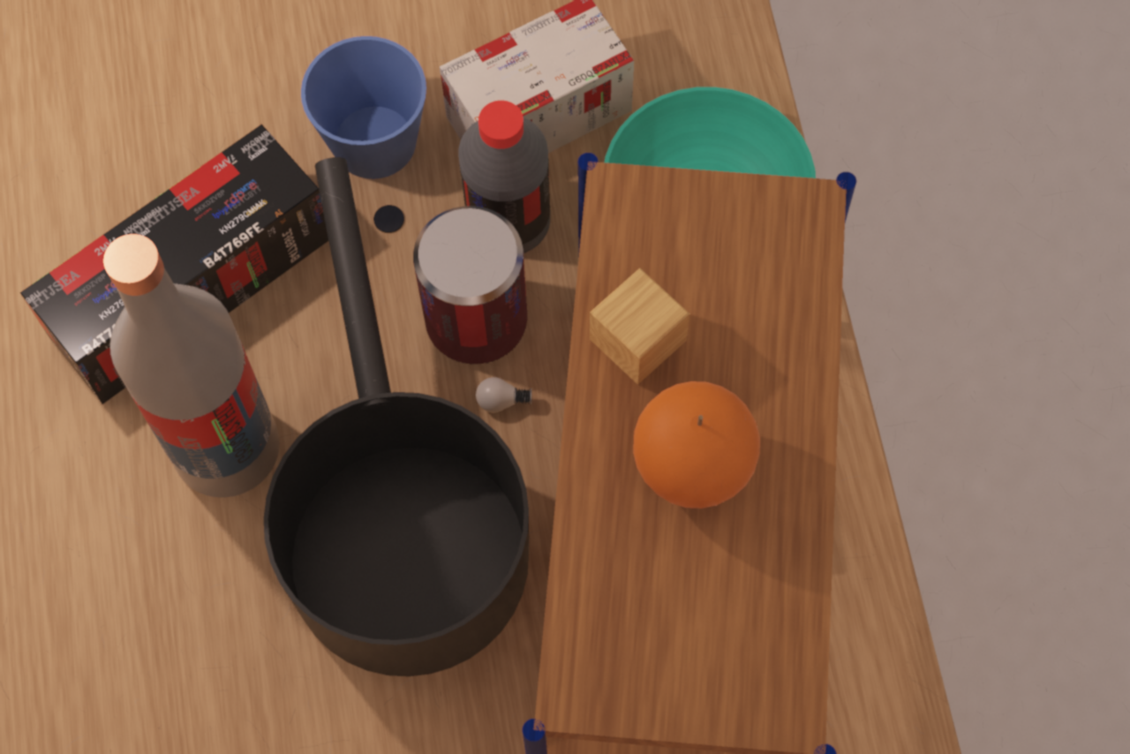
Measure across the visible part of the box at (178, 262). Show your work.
Physical size ≈ 20.7 cm
Opposite edges: (59, 349), (303, 172)
Size in pixels = √((303 − 59)² + (349 − 172)²) = 301 px
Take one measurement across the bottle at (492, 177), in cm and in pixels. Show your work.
Physical size ≈ 5.9 cm
Opposite edges: (462, 179), (548, 174)
Size in pixels = √((548 − 462)² + (179 − 174)²) = 86 px
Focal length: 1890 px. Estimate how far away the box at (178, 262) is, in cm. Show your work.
Distance = focal length × physical size ÷ size in pixels = 1890 × 20.7 ÷ 301 = 130.0 cm
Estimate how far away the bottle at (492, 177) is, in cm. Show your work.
Distance = focal length × physical size ÷ size in pixels = 1890 × 5.9 ÷ 86 = 129.7 cm
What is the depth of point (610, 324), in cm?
108.3
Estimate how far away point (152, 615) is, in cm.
128.6
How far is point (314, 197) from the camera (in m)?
1.327
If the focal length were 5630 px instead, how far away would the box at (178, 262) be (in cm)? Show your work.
Distance = focal length × physical size ÷ size in pixels = 5630 × 20.7 ÷ 301 = 387.2 cm
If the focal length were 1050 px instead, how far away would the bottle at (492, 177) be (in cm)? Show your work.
Distance = focal length × physical size ÷ size in pixels = 1050 × 5.9 ÷ 86 = 72.0 cm
